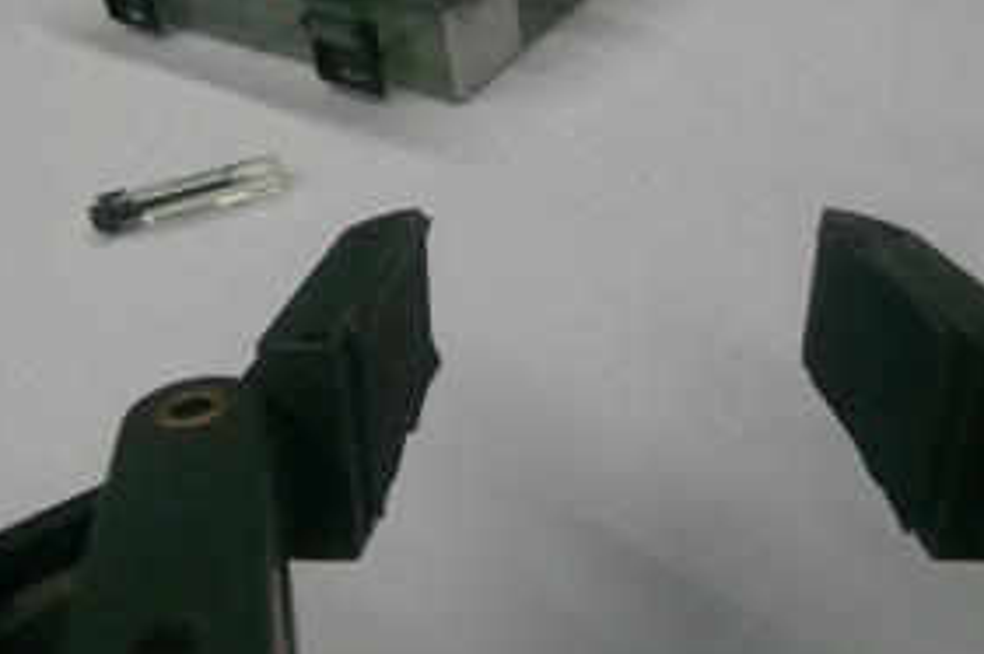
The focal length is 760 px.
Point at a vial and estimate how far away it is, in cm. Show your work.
Location: (187, 194)
Edge pixels: (93, 217), (280, 173)
Size in the image = √((280 - 93)² + (217 - 173)²) = 192 px
Physical size ≈ 5.0 cm
Distance = focal length · physical size / size in the image = 760 · 5.0 / 192 = 19.8 cm
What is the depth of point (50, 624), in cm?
6.2
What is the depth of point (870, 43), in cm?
25.0
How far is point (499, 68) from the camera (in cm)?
25.2
